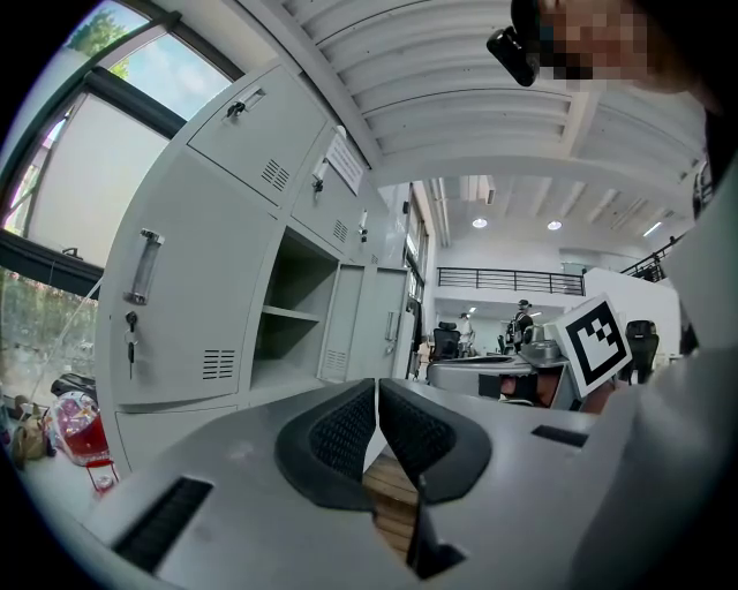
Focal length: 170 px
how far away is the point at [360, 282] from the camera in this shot Approx. 595 mm
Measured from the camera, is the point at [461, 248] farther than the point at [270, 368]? Yes
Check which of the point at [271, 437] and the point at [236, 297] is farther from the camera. The point at [236, 297]
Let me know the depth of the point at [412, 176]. Approx. 1554 mm
